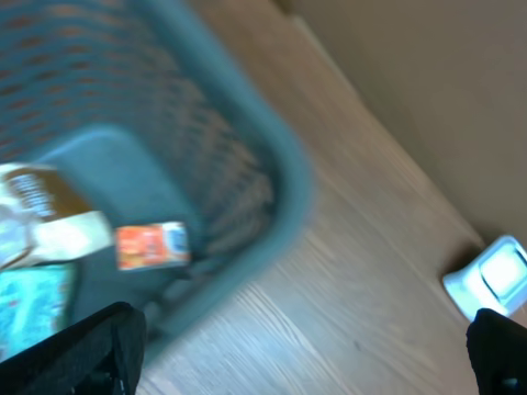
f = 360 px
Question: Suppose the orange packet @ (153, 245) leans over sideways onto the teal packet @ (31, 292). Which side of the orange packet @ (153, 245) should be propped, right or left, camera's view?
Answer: left

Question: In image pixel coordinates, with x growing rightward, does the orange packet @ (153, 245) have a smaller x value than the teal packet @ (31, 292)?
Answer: no

